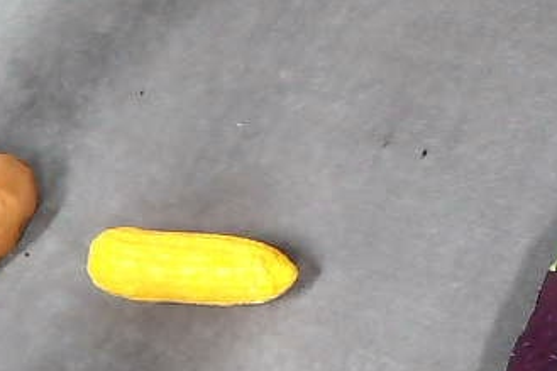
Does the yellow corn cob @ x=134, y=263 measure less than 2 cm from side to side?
no

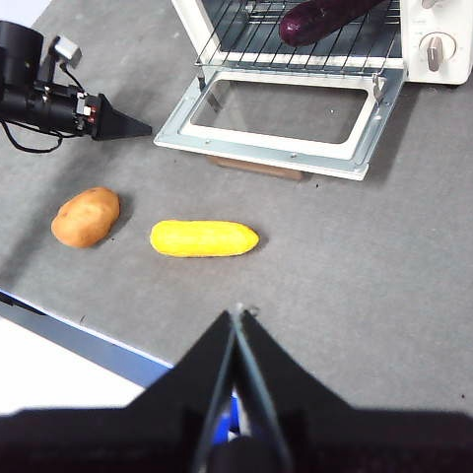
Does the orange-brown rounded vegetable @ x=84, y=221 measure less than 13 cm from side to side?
yes

